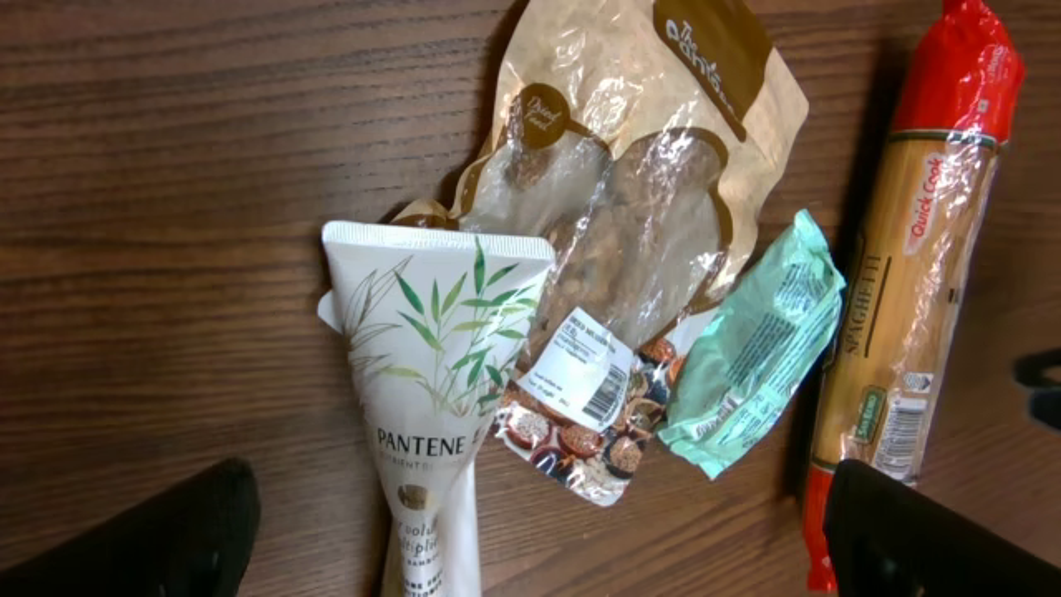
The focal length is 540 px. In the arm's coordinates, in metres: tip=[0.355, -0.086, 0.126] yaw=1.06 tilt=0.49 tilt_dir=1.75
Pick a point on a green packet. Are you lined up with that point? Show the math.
Green packet: at (765, 339)
Going straight down, the gripper lands at: (423, 356)
Offset right in the picture: about 0.163 m
Offset up in the picture: about -0.008 m, ignoring height (the point only appears above the landing spot because of the viewpoint)
Picture right, in the arm's axes = (cos(yaw), sin(yaw)) = (cos(1.06), sin(1.06)) = (0.489, 0.872)
Picture up, in the arm's axes = (-sin(yaw), cos(yaw)) = (-0.872, 0.489)
Move = offset right * picture right + offset up * picture up = 0.163 * (0.489, 0.872) + (-0.008) * (-0.872, 0.489) = (0.087, 0.138) m
New position = tip + move = (0.355, -0.086) + (0.087, 0.138) = (0.442, 0.052) m
Distance to move = sqrt(0.087^2 + 0.138^2) = 0.163 m
Lined up (within 0.02 m)? 0.163 >= 0.02, so no
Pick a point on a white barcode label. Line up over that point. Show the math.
White barcode label: at (576, 378)
Going straight down, the gripper lands at: (423, 356)
Offset right in the picture: about 0.065 m
Offset up in the picture: about -0.018 m
Picture right, in the arm's axes = (cos(yaw), sin(yaw)) = (cos(1.06), sin(1.06)) = (0.489, 0.872)
Picture up, in the arm's axes = (-sin(yaw), cos(yaw)) = (-0.872, 0.489)
Move = offset right * picture right + offset up * picture up = 0.065 * (0.489, 0.872) + (-0.018) * (-0.872, 0.489) = (0.047, 0.048) m
New position = tip + move = (0.355, -0.086) + (0.047, 0.048) = (0.402, -0.038) m
Distance to move = sqrt(0.047^2 + 0.048^2) = 0.067 m
Lined up before the move (within 0.02 m)? 0.067 >= 0.02, so no
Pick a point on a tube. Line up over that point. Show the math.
Tube: at (436, 289)
Going straight down, the gripper lands at: (423, 356)
Offset right in the picture: about 0.006 m
Offset up in the picture: about 0.022 m
Picture right, in the arm's axes = (cos(yaw), sin(yaw)) = (cos(1.06), sin(1.06)) = (0.489, 0.872)
Picture up, in the arm's axes = (-sin(yaw), cos(yaw)) = (-0.872, 0.489)
Move = offset right * picture right + offset up * picture up = 0.006 * (0.489, 0.872) + 0.022 * (-0.872, 0.489) = (-0.016, 0.016) m
New position = tip + move = (0.355, -0.086) + (-0.016, 0.016) = (0.339, -0.070) m
Distance to move = sqrt((-0.016)^2 + 0.016^2) = 0.023 m
Lined up before the move (within 0.02 m)? 0.023 >= 0.02, so no
